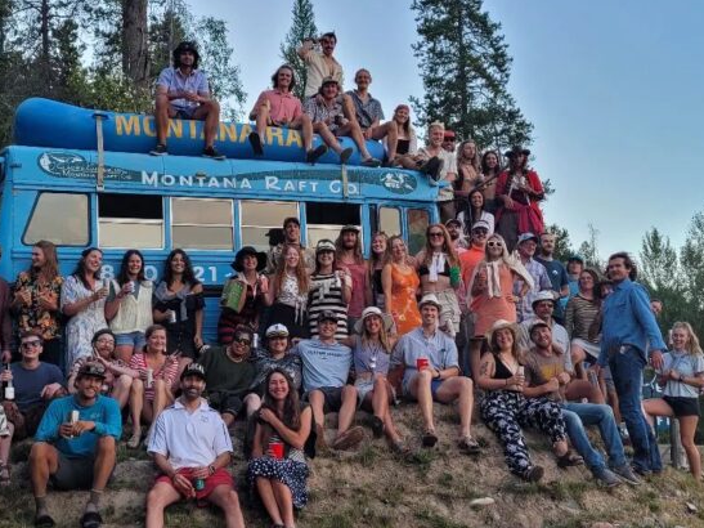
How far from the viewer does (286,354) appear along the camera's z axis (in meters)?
10.0

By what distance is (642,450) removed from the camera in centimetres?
1092

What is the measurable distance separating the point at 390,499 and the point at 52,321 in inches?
164

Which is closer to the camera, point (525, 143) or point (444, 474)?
point (444, 474)

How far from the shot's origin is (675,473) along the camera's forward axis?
38.0 ft

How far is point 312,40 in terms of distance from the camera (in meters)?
14.3

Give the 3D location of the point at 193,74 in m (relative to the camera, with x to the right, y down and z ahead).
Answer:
(-2.18, -2.62, 12.24)

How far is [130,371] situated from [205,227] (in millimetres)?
2889

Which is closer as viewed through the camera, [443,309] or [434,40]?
[443,309]

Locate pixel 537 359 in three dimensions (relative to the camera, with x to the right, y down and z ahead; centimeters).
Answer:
(226, 117, 1091)

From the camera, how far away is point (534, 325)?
1099 cm

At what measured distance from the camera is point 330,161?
1277cm

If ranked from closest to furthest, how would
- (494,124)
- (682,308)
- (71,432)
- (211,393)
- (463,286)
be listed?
1. (71,432)
2. (211,393)
3. (463,286)
4. (494,124)
5. (682,308)

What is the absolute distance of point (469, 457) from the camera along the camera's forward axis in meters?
10.1

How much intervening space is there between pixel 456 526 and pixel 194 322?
3866 mm

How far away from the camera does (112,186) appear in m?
11.2

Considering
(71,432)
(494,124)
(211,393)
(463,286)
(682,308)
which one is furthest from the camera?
(682,308)

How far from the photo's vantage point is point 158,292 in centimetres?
1042

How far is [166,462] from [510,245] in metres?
7.64

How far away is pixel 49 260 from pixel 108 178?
1.58m

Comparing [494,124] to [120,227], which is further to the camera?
[494,124]

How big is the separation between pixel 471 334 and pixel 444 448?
5.80ft

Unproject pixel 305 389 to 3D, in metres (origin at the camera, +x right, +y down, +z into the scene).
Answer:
(-0.52, 1.40, 9.96)
